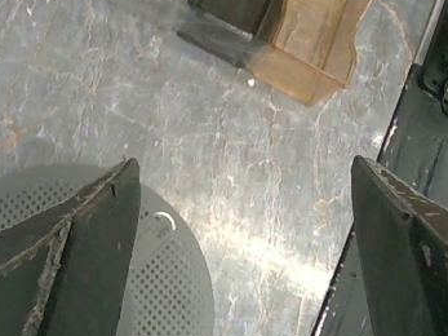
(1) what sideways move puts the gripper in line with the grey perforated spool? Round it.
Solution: That's 5 cm to the left.
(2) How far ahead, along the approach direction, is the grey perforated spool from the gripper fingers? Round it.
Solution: 3 cm forward.
